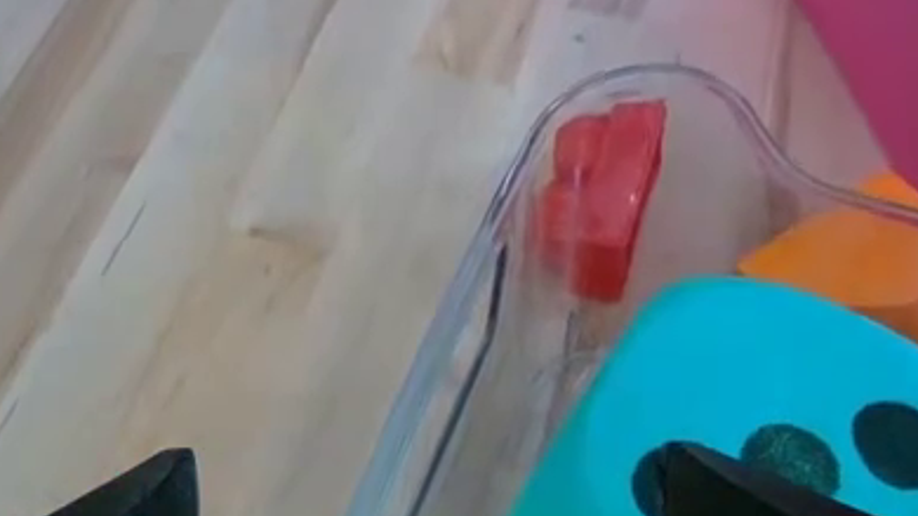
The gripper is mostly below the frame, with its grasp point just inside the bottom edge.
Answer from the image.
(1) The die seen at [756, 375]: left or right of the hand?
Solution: right
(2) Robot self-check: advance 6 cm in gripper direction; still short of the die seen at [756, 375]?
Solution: No
